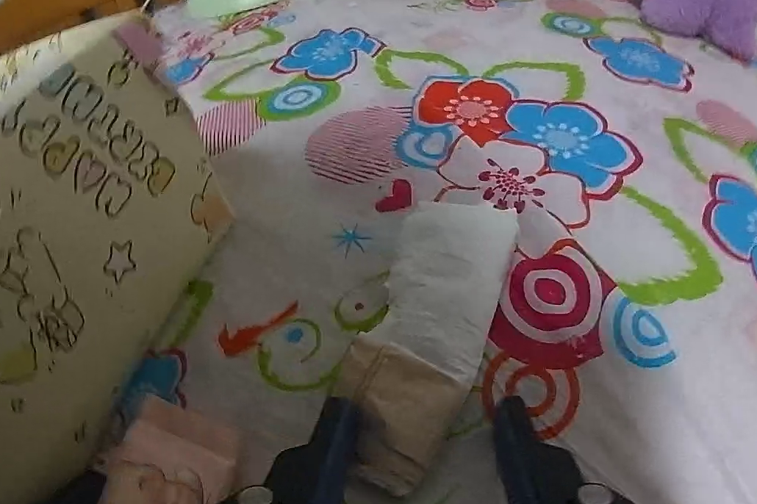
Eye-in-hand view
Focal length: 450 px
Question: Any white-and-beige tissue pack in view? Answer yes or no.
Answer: Yes.

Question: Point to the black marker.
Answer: Not in this picture.

